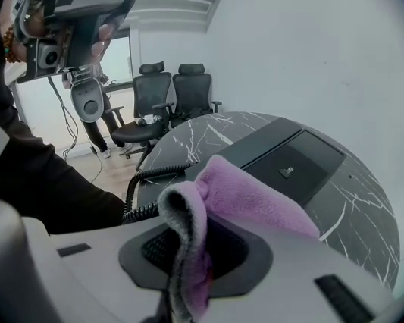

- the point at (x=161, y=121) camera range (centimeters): 117.4
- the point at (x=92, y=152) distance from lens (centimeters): 140.7
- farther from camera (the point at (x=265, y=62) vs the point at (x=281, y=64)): point at (x=265, y=62)
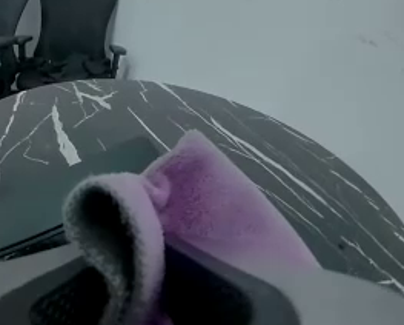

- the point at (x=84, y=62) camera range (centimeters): 114.9
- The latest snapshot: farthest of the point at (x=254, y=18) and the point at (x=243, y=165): point at (x=254, y=18)
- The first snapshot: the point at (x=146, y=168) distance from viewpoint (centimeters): 20.7
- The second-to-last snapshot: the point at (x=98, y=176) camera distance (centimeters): 105.5
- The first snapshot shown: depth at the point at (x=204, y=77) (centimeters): 127.9
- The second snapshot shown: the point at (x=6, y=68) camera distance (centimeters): 78.0
